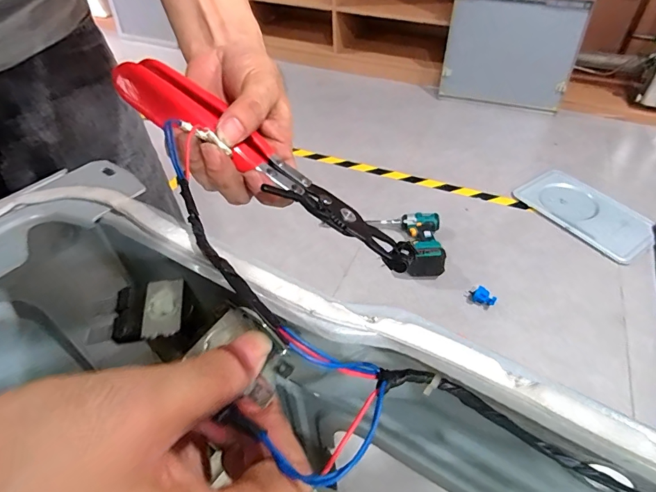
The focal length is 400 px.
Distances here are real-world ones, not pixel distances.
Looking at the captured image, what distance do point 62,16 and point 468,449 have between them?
50.6cm

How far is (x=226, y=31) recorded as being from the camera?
305 millimetres

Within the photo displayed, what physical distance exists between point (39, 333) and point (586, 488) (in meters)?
0.309

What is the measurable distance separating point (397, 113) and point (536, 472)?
1.940 metres

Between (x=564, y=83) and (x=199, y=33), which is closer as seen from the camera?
(x=199, y=33)

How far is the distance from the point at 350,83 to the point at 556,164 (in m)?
1.073

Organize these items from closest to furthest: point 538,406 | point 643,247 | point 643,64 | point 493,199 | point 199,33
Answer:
point 538,406 → point 199,33 → point 643,247 → point 493,199 → point 643,64

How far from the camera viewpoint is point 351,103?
80.76 inches

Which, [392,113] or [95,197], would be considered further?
[392,113]

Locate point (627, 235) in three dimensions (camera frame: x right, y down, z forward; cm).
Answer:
(98.6, -3.6, 124.1)

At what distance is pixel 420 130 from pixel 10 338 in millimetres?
1840

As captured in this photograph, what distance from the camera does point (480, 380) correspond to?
129mm

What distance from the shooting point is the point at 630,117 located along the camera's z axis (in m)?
1.729

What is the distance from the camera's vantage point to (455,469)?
24.4cm

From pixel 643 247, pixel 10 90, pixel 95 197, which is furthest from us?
pixel 643 247

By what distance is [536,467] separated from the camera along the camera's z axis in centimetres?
19.8

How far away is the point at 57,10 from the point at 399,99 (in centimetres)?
181.4

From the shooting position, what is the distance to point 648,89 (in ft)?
5.634

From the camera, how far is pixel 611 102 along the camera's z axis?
5.877 ft

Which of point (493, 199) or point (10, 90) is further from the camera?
point (493, 199)

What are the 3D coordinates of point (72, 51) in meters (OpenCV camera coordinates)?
(-0.252, -0.194, 0.422)

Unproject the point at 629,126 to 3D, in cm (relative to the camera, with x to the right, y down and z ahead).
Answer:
(135.7, -53.8, 169.1)

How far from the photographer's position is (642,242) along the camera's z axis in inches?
47.52
